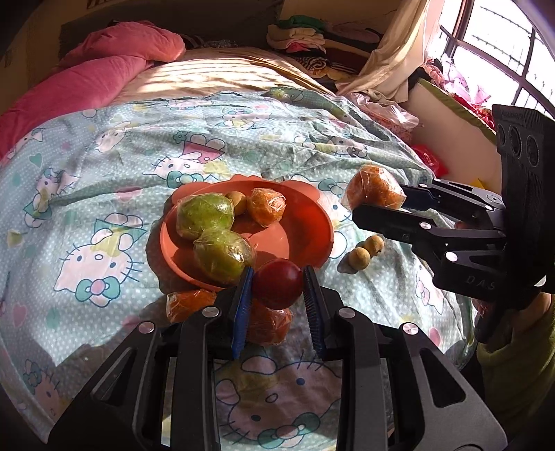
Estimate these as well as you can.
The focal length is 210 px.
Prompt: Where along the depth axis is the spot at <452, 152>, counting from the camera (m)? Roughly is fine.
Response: 1.05 metres.

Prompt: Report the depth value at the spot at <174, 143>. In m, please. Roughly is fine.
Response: 0.26 metres.

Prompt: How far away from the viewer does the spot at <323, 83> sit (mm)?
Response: 1299 millimetres.

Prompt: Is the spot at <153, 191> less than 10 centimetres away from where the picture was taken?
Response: Nope.

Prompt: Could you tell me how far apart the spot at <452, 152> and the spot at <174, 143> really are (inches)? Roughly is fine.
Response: 64 inches.

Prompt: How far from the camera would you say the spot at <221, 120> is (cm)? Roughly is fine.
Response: 34 centimetres.

